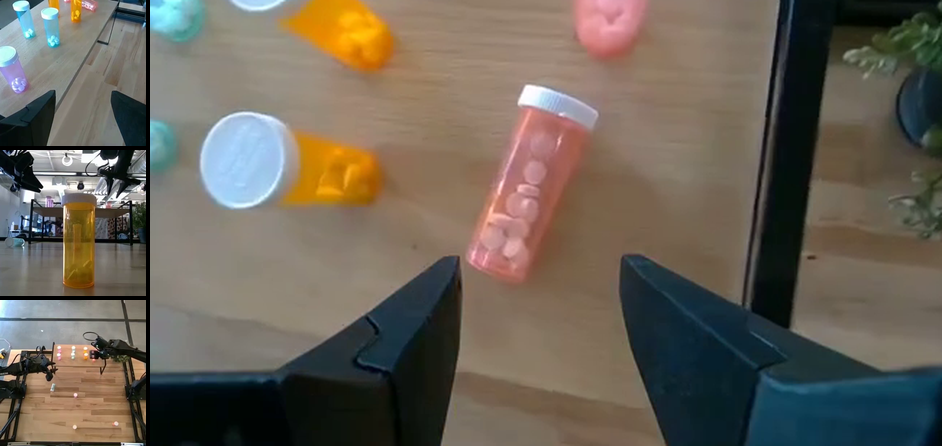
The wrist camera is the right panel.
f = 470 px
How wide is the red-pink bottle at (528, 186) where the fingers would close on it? 2.3 cm
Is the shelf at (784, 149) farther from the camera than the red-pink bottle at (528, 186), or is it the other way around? The red-pink bottle
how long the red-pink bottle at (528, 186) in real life 6.4 cm
